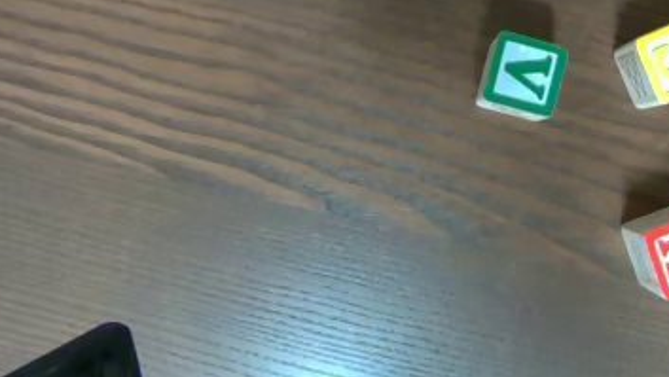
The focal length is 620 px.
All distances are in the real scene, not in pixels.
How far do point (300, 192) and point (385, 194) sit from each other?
0.04 meters

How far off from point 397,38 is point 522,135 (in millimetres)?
74

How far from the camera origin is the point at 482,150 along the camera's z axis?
10.97 inches

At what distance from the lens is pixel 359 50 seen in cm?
28.4

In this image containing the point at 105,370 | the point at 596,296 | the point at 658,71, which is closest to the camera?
the point at 105,370

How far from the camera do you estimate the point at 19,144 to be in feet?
1.01

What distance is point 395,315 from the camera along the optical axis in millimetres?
288

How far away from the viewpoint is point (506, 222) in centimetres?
27.9

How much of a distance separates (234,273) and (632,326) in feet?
0.61

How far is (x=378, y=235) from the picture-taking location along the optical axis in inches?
11.31

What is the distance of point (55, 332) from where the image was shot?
0.31 metres

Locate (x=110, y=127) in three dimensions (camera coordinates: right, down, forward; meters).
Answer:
(-0.102, -0.029, 0.302)

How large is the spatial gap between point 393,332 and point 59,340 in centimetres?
15.4

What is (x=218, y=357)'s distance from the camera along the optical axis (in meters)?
0.30

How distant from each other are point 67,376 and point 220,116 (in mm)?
216

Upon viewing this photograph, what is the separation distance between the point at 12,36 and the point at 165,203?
0.348 ft

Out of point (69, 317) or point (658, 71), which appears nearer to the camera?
point (658, 71)

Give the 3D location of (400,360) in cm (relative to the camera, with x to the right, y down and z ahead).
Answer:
(3.2, 7.9, 28.9)

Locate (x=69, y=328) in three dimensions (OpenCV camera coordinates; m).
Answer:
(-0.120, 0.064, 0.309)

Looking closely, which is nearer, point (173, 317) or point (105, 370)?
point (105, 370)

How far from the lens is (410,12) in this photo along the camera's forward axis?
0.28m

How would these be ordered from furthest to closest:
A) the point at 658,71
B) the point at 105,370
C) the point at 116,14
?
the point at 116,14, the point at 658,71, the point at 105,370
